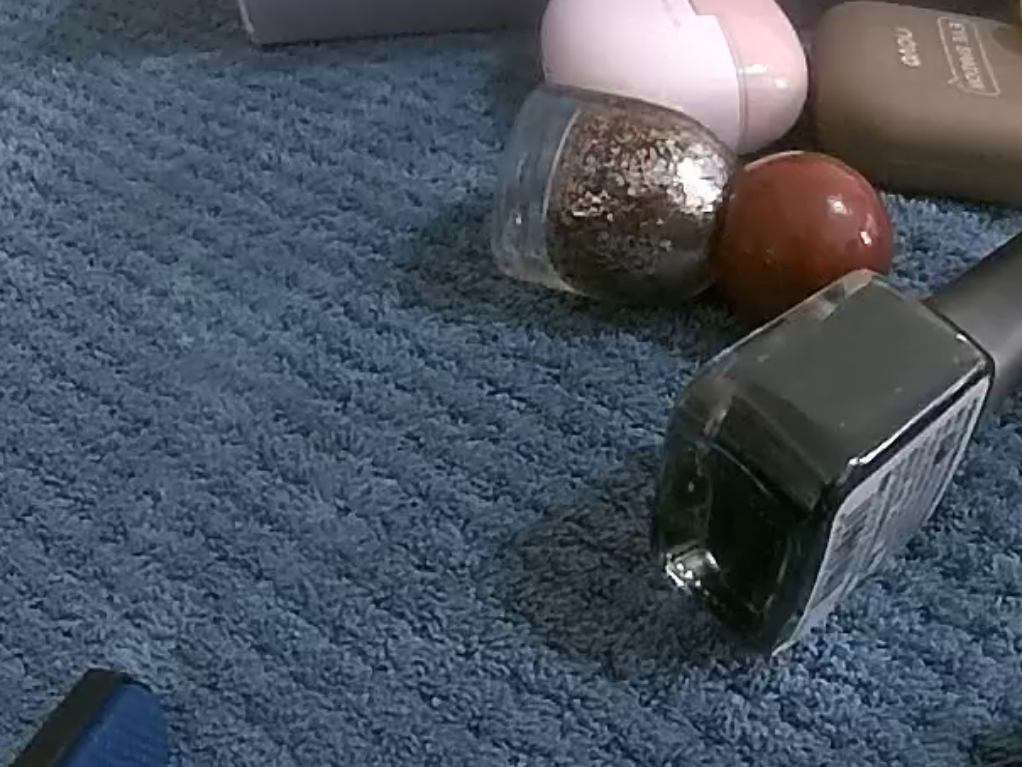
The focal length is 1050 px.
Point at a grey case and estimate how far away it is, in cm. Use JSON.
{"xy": [941, 102], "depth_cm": 16.9}
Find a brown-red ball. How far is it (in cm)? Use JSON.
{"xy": [801, 232], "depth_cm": 14.2}
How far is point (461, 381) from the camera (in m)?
0.147
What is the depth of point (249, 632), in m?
0.119
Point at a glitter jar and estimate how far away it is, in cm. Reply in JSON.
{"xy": [620, 195], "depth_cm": 14.4}
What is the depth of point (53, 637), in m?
0.117
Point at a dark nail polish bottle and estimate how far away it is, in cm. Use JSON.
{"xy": [840, 449], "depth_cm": 9.9}
